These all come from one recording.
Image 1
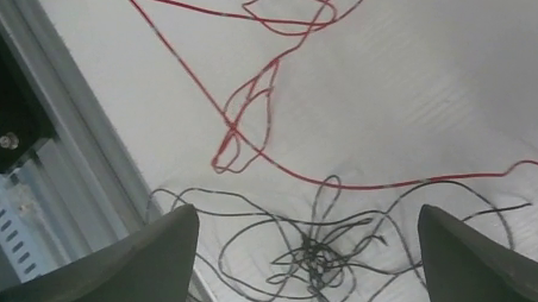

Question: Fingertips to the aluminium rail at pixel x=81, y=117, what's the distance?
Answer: About 28.2 centimetres.

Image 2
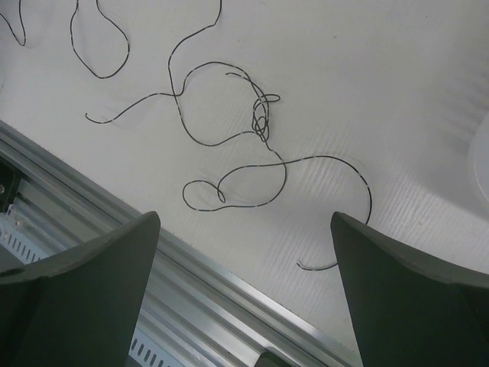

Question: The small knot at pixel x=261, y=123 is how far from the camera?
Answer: About 31.2 centimetres.

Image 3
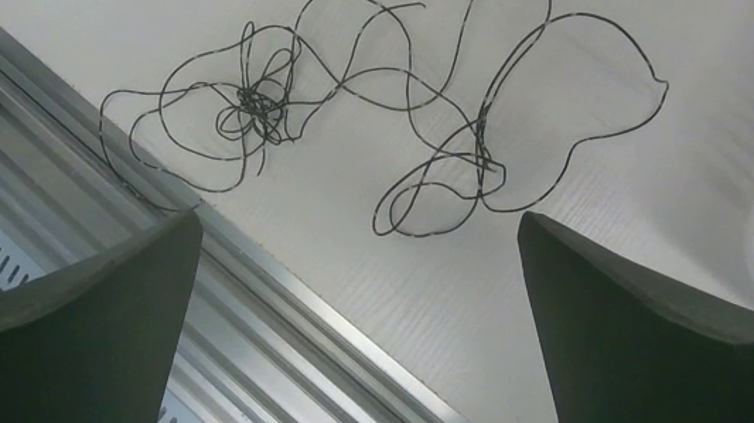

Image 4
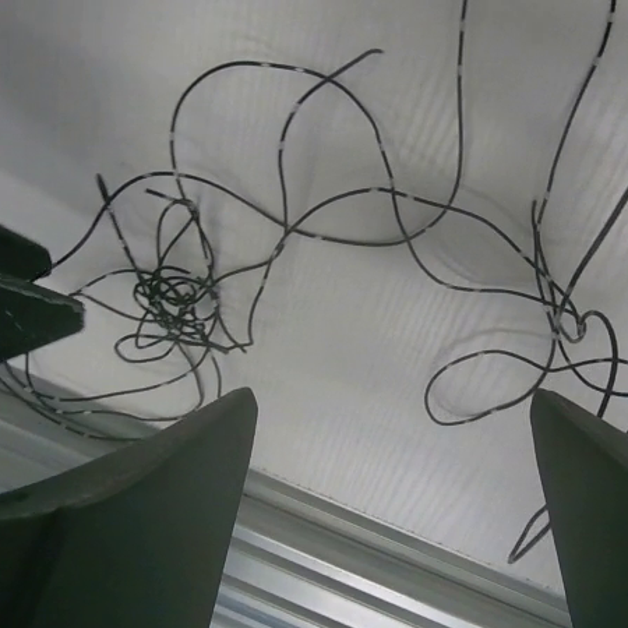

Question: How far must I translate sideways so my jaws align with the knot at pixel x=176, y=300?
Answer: Left 9.6 centimetres.

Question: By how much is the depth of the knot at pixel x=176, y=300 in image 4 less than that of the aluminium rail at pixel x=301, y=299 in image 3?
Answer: 13.9 centimetres.

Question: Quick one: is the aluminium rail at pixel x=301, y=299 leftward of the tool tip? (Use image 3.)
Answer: Yes.

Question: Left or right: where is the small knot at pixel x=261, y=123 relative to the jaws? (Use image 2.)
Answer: Right.

